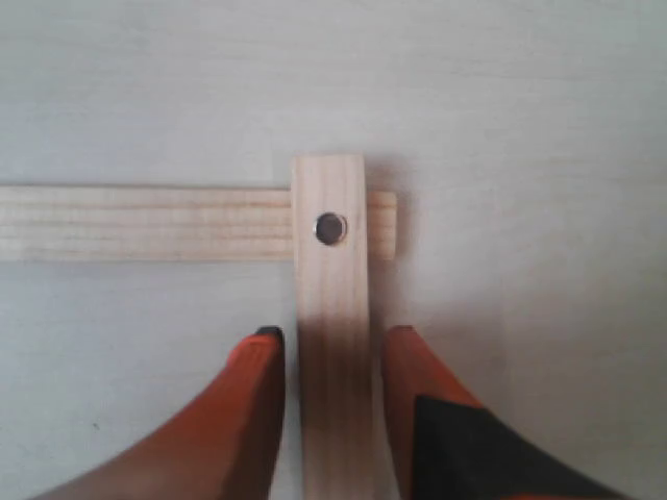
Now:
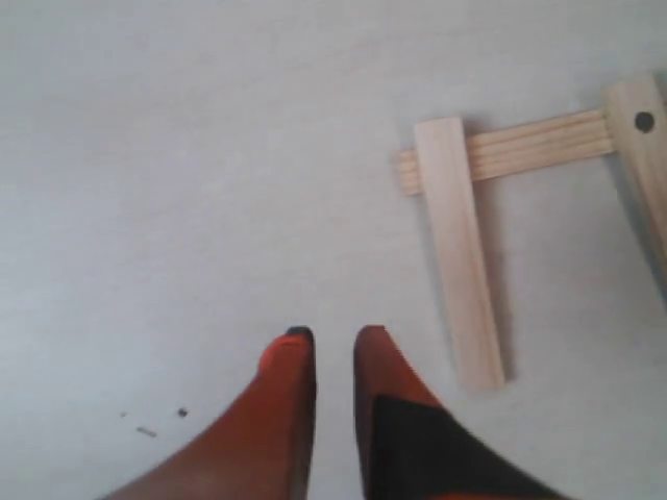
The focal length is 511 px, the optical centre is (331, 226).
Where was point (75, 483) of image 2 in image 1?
out of view
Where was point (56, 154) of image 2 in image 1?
out of view
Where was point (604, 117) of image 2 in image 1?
[289, 205]
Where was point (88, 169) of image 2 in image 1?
out of view
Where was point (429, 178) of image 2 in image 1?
out of view
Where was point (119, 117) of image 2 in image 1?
out of view
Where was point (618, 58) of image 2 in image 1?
[329, 124]
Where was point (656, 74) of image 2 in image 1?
[375, 159]
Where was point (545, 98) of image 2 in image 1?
[211, 156]
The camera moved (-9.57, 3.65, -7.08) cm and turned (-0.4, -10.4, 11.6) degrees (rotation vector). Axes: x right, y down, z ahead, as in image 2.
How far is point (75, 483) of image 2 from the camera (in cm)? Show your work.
In image 1: out of view, so can't triangulate
Estimated depth ≈ 21.7 cm
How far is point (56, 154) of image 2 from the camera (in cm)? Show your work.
In image 1: out of view, so can't triangulate
Estimated depth ≈ 21.5 cm
